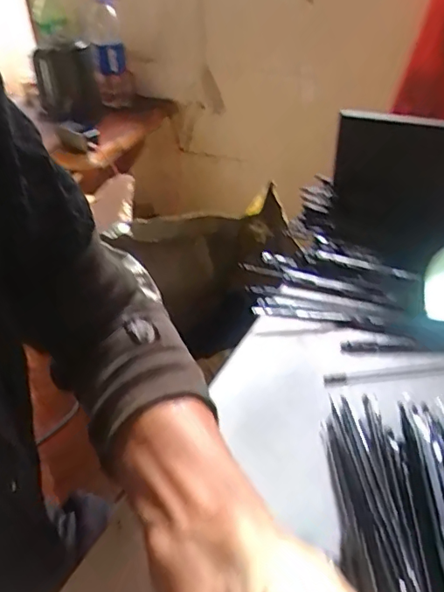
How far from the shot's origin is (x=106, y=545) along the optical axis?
0.941ft

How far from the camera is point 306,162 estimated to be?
1.599m

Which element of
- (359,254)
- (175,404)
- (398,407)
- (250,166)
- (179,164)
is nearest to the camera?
(175,404)

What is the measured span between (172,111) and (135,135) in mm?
148

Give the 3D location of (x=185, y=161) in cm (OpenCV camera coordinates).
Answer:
(-11.1, -41.2, 158.2)

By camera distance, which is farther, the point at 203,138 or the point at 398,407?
the point at 203,138

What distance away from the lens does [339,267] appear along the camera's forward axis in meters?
0.474

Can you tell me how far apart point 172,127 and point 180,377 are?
1.411 meters

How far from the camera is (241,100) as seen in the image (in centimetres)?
176.2

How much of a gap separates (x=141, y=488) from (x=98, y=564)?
0.084m

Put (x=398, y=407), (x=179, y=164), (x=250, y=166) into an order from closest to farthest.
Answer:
(x=398, y=407) < (x=179, y=164) < (x=250, y=166)

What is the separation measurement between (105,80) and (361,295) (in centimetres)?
123.7

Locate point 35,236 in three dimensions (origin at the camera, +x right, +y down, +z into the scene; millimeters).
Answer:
(-86, -27, 239)

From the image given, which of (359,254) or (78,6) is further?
(78,6)

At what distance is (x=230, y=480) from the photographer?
0.212 m

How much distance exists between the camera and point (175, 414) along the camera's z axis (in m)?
0.251

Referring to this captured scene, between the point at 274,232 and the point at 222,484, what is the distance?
1.980 feet

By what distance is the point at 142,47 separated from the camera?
1452 mm

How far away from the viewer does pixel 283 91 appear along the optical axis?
1564 millimetres

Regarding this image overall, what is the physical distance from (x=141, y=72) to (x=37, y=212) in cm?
139.4

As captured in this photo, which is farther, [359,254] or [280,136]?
[280,136]

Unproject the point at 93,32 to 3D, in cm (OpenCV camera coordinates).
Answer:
(-34.6, -70.7, 140.0)

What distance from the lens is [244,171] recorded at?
1887mm
